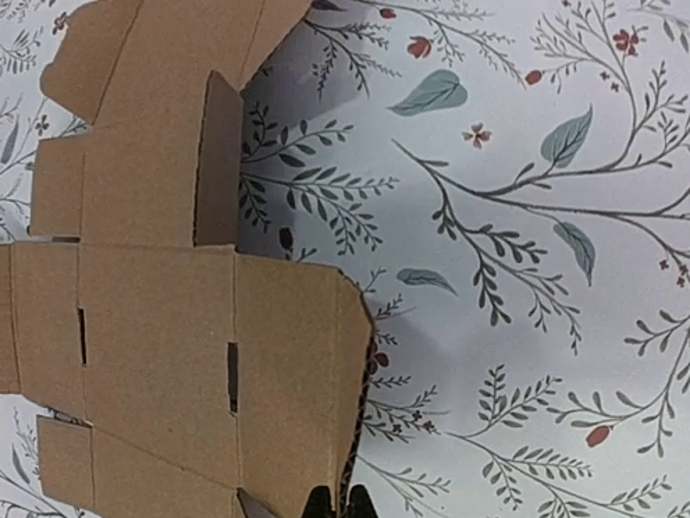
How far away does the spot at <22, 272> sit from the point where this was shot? 8.9 inches.
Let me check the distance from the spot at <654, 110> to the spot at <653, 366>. 4.3 inches.
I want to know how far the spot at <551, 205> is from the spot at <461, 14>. 3.8 inches.
